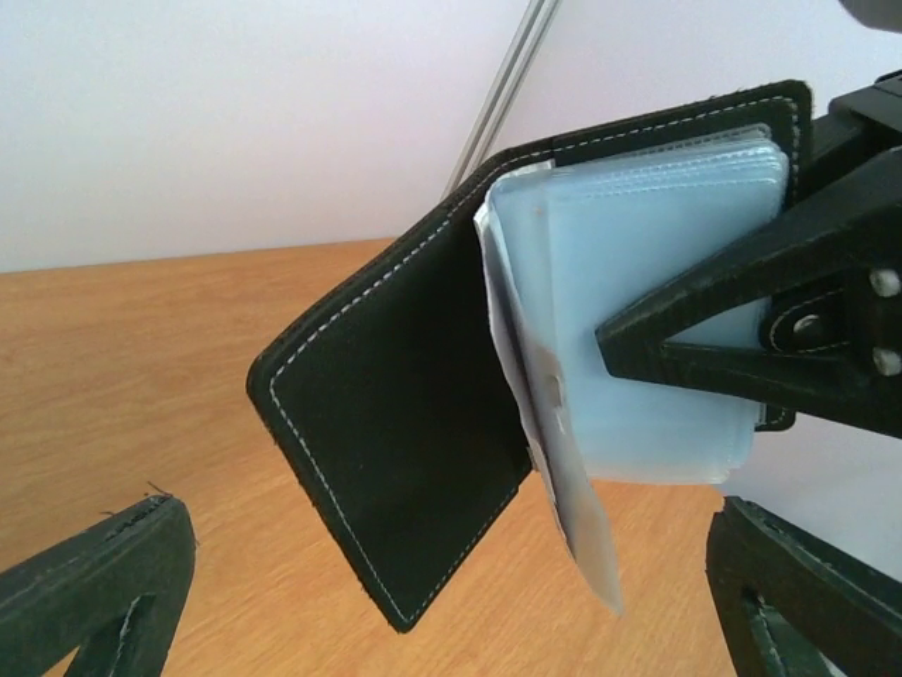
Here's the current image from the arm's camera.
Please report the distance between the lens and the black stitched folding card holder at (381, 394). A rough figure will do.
It's 5 inches away.
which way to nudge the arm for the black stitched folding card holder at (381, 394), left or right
Should be left.
